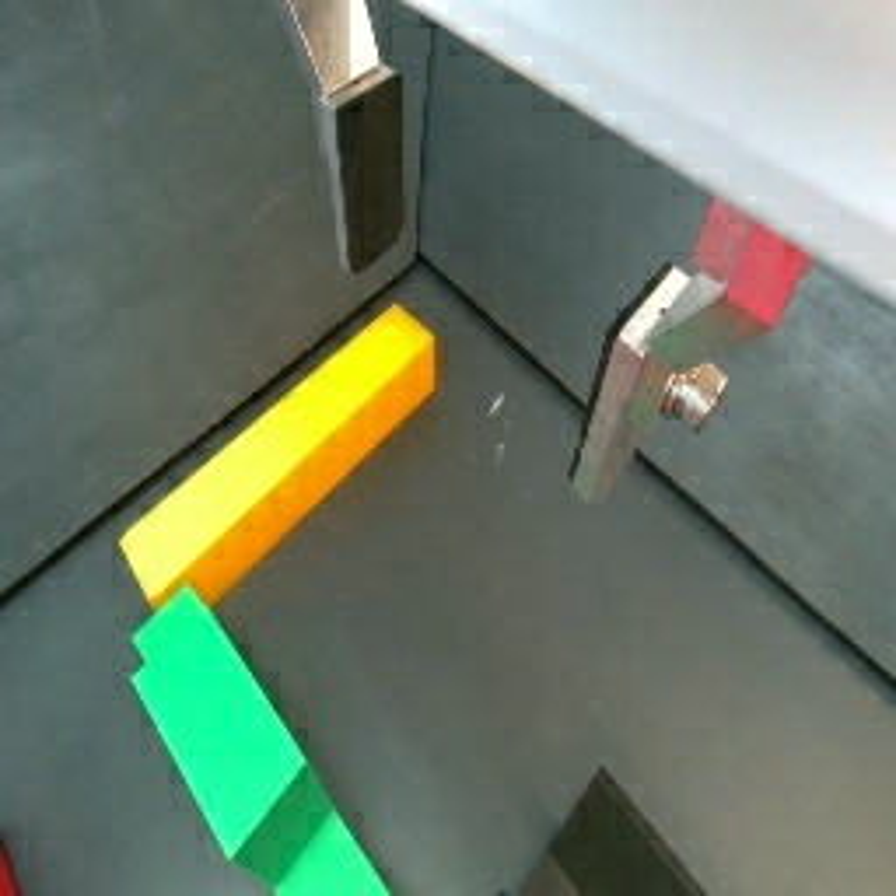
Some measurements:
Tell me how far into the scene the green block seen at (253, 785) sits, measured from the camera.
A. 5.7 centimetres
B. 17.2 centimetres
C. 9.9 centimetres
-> B.
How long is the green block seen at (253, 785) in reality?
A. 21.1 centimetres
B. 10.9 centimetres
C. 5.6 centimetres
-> B.
